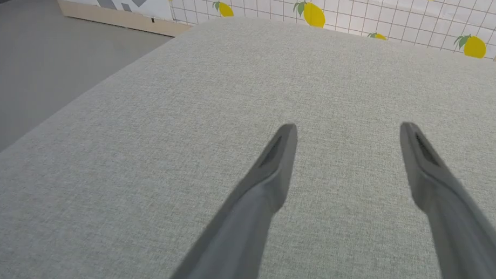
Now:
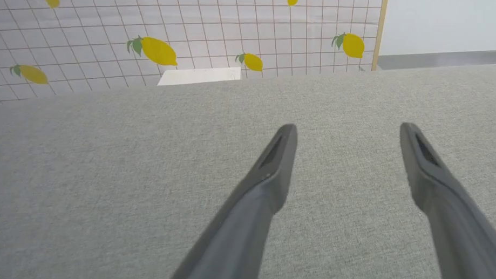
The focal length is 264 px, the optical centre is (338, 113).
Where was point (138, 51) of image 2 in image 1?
[300, 12]
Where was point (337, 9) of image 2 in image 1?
[470, 11]
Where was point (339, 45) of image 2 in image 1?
[461, 45]
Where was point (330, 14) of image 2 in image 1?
[462, 15]
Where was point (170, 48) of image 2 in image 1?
[323, 15]
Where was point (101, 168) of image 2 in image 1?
[322, 59]
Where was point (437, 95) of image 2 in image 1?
out of view
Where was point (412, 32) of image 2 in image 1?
out of view
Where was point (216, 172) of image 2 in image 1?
[390, 80]
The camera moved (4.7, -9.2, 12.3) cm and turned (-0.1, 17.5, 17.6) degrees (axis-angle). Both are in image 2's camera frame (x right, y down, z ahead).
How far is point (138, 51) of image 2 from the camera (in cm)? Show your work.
Match in image 1: (300, 12)
Lens distortion: too large to triangulate
Depth by eye ≈ 73.2 cm
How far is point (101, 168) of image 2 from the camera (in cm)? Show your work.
Match in image 1: (322, 59)
Lens distortion: too large to triangulate
Depth by eye ≈ 20.7 cm
